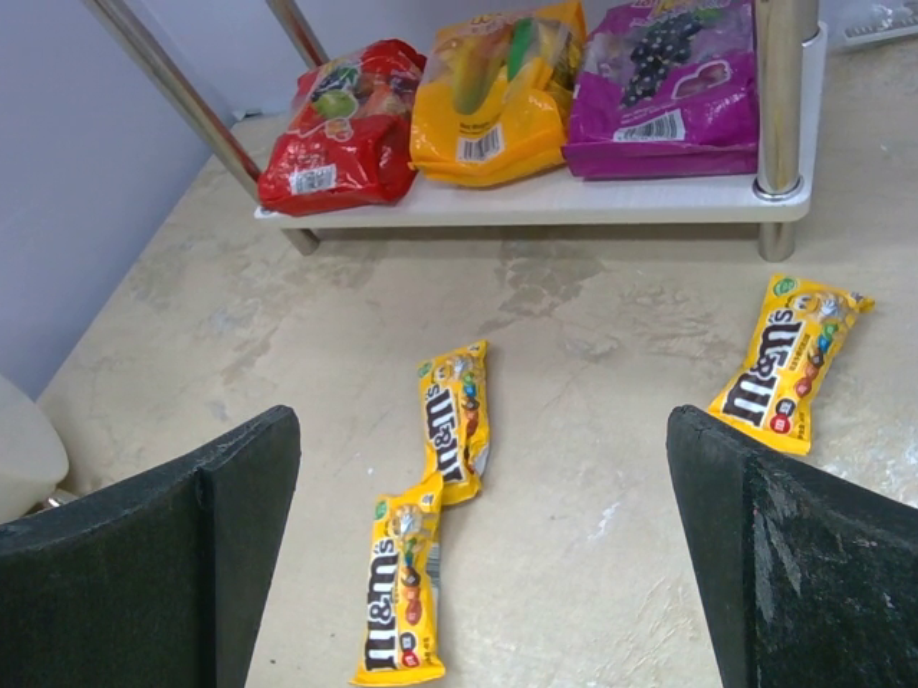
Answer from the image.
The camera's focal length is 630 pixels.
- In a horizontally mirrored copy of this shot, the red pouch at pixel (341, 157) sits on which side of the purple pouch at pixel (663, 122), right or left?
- right
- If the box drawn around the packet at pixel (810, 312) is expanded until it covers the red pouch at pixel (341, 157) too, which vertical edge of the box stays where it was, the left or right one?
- right
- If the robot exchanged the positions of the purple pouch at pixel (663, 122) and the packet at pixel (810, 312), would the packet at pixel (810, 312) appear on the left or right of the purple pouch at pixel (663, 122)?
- left
